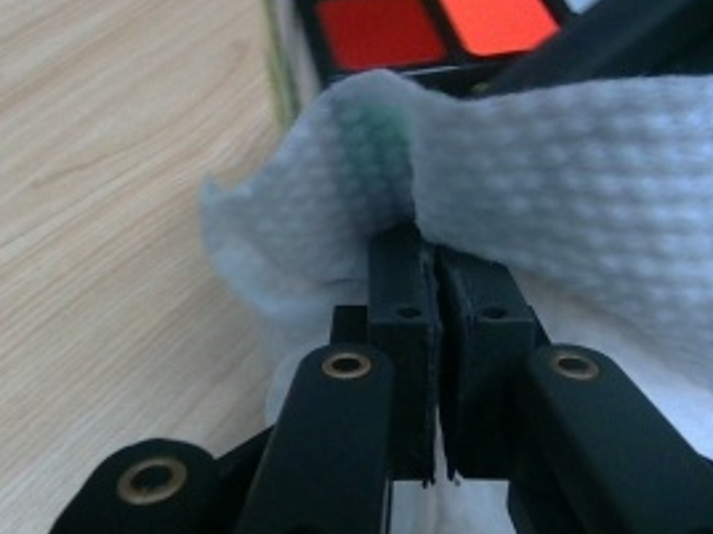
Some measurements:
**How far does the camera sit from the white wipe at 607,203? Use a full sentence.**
From the viewpoint of this photo, the white wipe at 607,203 is 75 millimeters away.

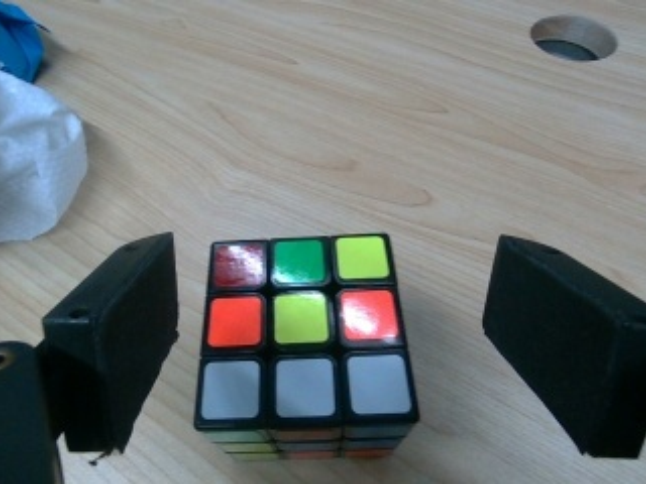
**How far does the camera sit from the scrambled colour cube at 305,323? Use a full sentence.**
From the viewpoint of this photo, the scrambled colour cube at 305,323 is 118 millimeters away.

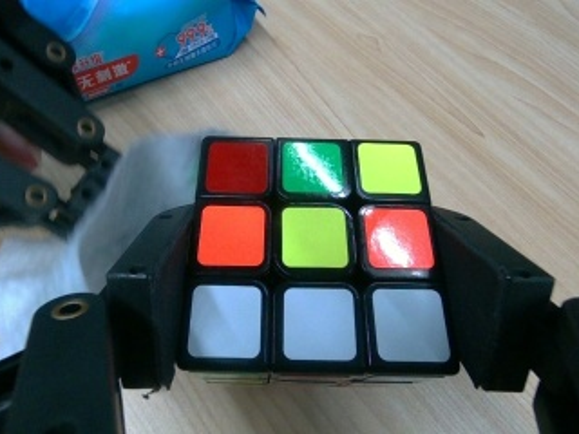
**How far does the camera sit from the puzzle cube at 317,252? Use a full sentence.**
From the viewpoint of this photo, the puzzle cube at 317,252 is 77 millimeters away.

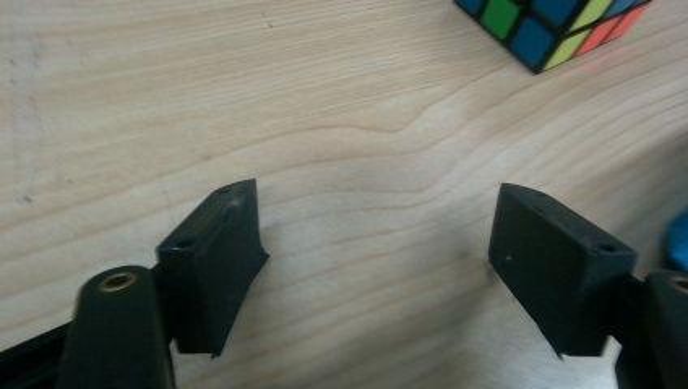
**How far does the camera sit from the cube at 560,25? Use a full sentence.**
From the viewpoint of this photo, the cube at 560,25 is 127 millimeters away.

